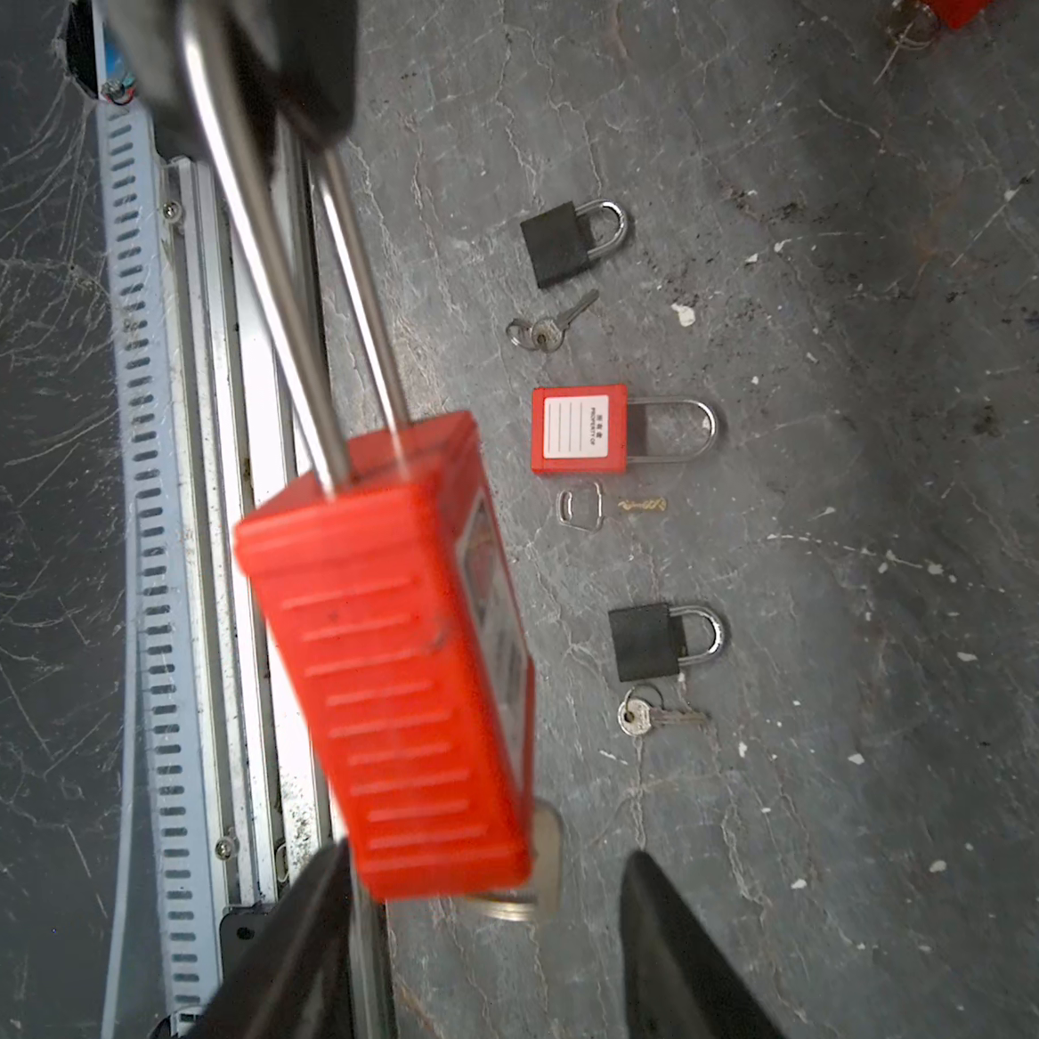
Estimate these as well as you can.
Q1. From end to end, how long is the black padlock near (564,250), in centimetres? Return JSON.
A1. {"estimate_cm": 5.4}

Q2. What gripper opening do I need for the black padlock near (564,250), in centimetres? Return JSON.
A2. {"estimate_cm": 3.2}

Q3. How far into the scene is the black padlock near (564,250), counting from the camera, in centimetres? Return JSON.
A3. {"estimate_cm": 29.9}

